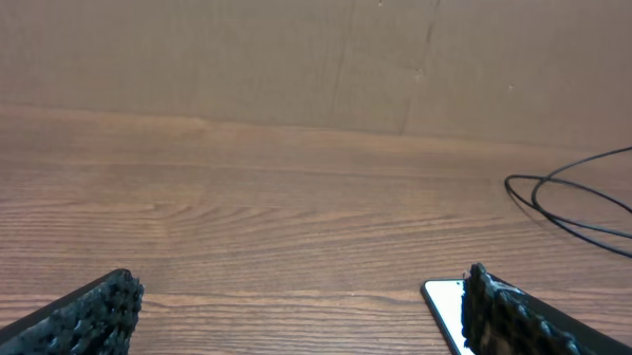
The phone @ (443,291) sits 27 cm from the gripper's fingertips.
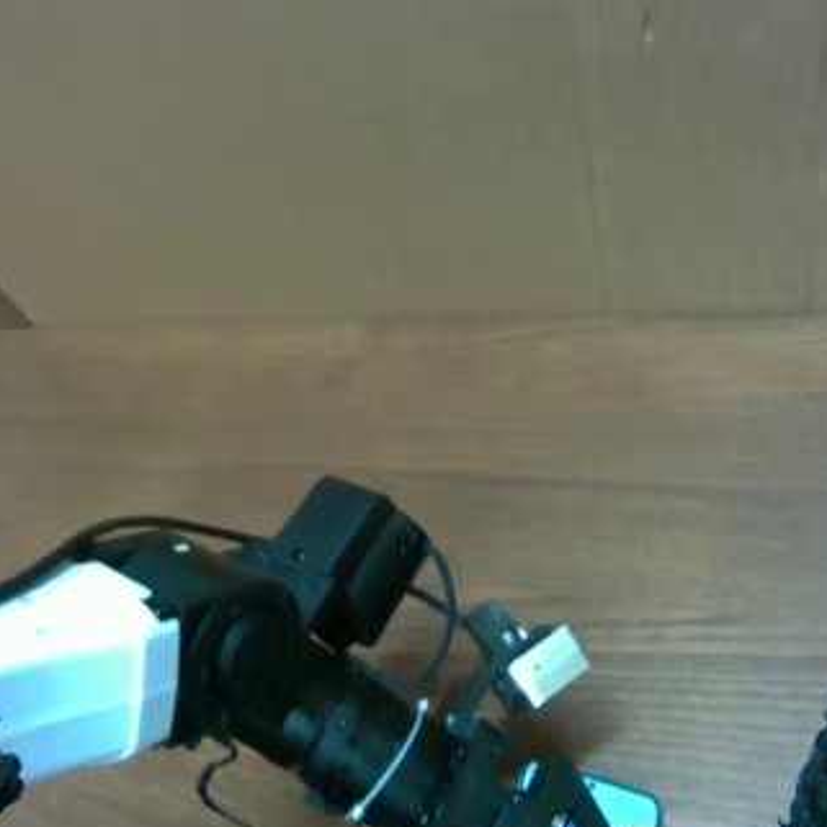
The phone sits 39 cm from the gripper's fingertips.
